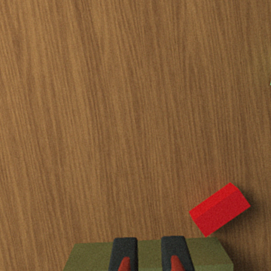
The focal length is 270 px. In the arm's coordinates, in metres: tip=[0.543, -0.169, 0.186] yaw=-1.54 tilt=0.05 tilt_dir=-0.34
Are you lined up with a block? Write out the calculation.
Block: pixel (219, 209)
Where the gripper would land: (141, 167)
Offset right in the picture ≈ 0.070 m
Offset up in the picture ≈ -0.037 m
Picture right, in the arm's axes = (cos(yaw), sin(yaw)) = (cos(-1.54), sin(-1.54)) = (0.031, -1.000)
Picture up, in the arm's axes = (-sin(yaw), cos(yaw)) = (1.000, 0.031)
Move = offset right × picture right + offset up × picture up = 0.070 × (0.031, -1.000) + (-0.037) × (1.000, 0.031) = (-0.035, -0.071) m
Target = tip + move = (0.543, -0.169) + (-0.035, -0.071) = (0.508, -0.240) m
Length of the move = √((-0.035)² + (-0.071)²) = 0.079 m
Lined up (within 0.02 m)? 0.079 ≥ 0.02, so no
